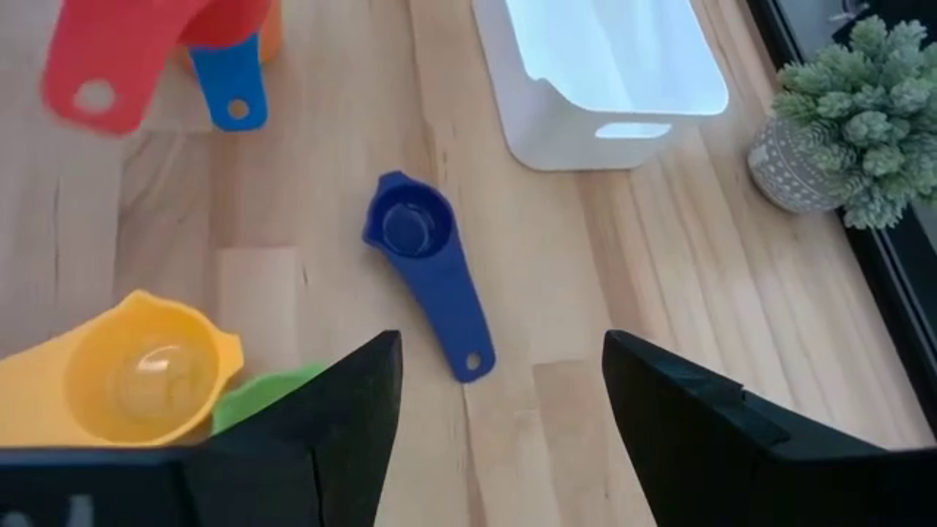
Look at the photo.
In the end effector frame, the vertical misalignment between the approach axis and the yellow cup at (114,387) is 3.1 inches down.
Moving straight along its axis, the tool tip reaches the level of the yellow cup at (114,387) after 3.8 inches.
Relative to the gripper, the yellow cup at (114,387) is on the left.
